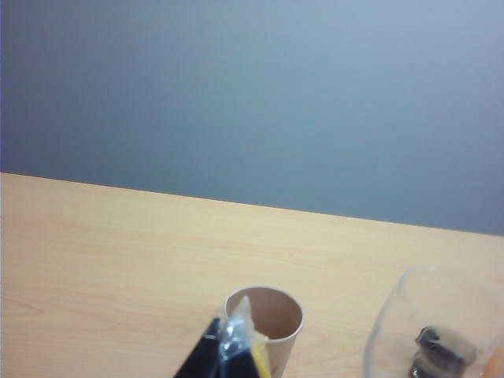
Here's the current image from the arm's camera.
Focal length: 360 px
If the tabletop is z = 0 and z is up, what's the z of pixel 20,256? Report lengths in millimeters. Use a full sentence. Measured up from the tabletop, pixel 20,256 is at 0 mm.
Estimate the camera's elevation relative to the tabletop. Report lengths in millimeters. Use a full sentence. The lens's height over the tabletop is 317 mm.
